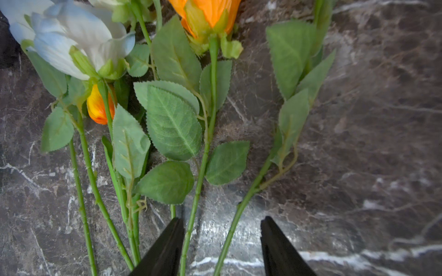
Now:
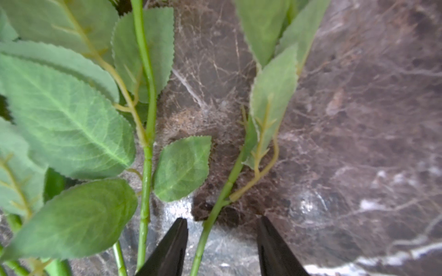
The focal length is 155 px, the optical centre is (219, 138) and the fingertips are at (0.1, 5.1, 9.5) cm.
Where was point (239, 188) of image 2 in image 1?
[267, 181]
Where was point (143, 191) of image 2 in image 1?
[199, 174]
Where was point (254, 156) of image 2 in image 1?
[279, 155]
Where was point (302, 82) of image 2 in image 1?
[317, 109]
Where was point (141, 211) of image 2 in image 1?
[196, 188]
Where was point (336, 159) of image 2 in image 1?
[342, 166]
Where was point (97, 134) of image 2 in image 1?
[184, 132]
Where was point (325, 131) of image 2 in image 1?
[333, 144]
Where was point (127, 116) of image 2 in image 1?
[201, 122]
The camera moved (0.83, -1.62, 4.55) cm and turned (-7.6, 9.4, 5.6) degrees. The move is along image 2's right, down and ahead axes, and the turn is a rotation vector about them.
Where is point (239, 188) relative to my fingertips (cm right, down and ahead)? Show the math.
Match in image 1: (267, 181)
Lens distortion: small
With the camera's turn undone = (267, 181) rotated by (7.6, -9.4, -5.6) degrees = (242, 155)
Parallax in y = 155 - 188 = -33 px
Pixels from centre = 155 - 138 = 17 px
Depth = (focal length * move down - pixels from centre * move ahead) / parallax = (155 * (-1.62) - 17 * 4.55) / (-33) = (-251.1 - 77.35) / (-33) = -328.45 / (-33) = 10.0 cm
Right of the camera ~ 1.3 cm
Down from the camera ~ 3.0 cm
From the fingertips = (right, down, depth) - fingertips = (1.3, 3.0, 10.0) - (0.1, 5.1, 9.5) = (1.2, -2.1, 0.5) cm
If I closed now, would that point be between the fingertips? maybe
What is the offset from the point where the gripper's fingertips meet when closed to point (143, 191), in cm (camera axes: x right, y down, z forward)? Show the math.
Match in image 1: (199, 174)
Lens distortion: small
With the camera's turn undone = (199, 174) rotated by (7.6, -9.4, -5.6) degrees = (176, 157)
Parallax in y = 157 - 191 = -34 px
Pixels from centre = 157 - 138 = 19 px
Depth = (focal length * move down - pixels from centre * move ahead) / parallax = (155 * (-1.62) - 19 * 4.55) / (-34) = (-251.1 - 86.45) / (-34) = -337.55 / (-34) = 9.9 cm
Right of the camera ~ -4.8 cm
Down from the camera ~ 3.2 cm
From the fingertips = (right, down, depth) - fingertips = (-4.8, 3.2, 9.9) - (0.1, 5.1, 9.5) = (-4.9, -1.9, 0.4) cm
If I closed now, would that point be between the fingertips? maybe
